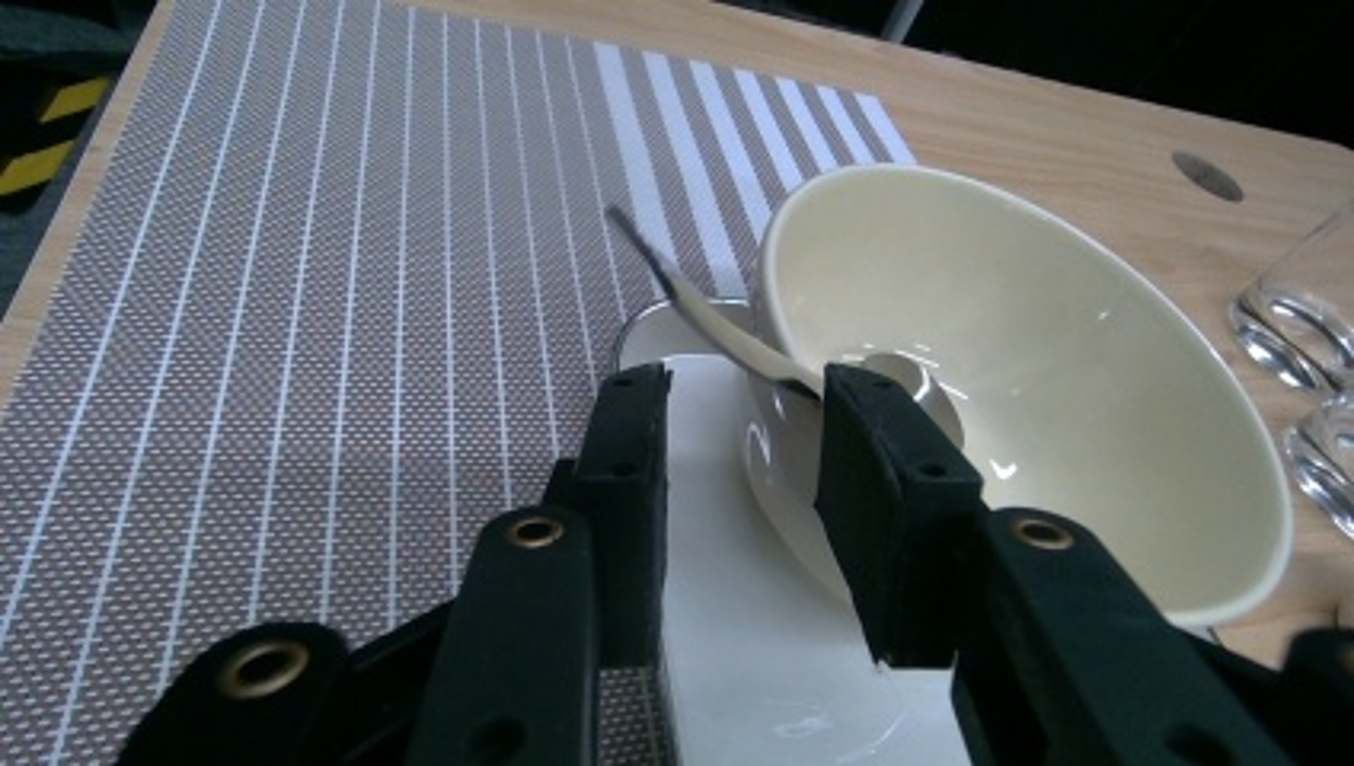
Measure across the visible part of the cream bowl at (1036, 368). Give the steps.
True span ≈ 11.9 cm
Edge pixels: (796, 192), (1287, 553)
Apparent span = sqrt((1287 - 796)^2 + (553 - 192)^2) = 609 px
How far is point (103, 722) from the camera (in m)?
0.12
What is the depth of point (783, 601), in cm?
17.0
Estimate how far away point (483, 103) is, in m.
0.26
